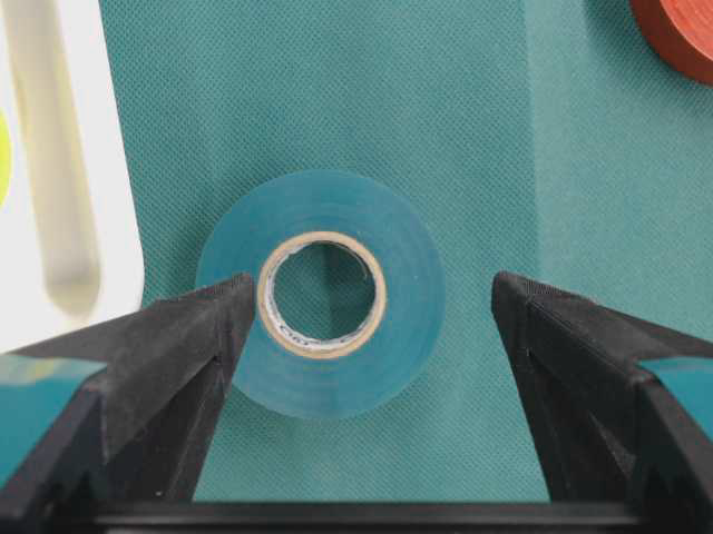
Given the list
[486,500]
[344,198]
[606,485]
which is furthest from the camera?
[486,500]

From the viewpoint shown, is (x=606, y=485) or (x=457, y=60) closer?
(x=606, y=485)

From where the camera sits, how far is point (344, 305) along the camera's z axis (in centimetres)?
22.2

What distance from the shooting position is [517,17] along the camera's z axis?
219 millimetres

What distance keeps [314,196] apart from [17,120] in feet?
0.31

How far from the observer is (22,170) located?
21.6 centimetres

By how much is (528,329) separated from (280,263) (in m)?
0.09

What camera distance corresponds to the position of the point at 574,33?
0.720 ft

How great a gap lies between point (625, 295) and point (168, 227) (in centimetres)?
14.5

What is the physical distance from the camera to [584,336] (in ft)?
0.36

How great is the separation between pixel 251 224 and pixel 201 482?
0.09 meters

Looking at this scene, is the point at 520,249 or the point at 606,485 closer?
the point at 606,485

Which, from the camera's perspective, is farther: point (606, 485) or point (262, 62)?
point (262, 62)

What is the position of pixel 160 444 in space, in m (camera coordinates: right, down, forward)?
(-0.034, 0.034, 0.131)

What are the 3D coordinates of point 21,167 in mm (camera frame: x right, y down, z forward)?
(-99, -29, 216)

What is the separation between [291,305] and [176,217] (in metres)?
0.04

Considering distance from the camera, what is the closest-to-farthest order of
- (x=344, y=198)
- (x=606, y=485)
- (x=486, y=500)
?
1. (x=606, y=485)
2. (x=344, y=198)
3. (x=486, y=500)

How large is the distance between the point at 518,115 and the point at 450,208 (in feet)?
0.12

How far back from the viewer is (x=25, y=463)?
3.57 inches

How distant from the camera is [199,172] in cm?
22.1

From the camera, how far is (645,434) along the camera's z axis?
88 mm

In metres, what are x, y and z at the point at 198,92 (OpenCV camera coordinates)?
(-0.045, -0.053, 0.220)

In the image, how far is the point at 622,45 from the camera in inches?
8.65
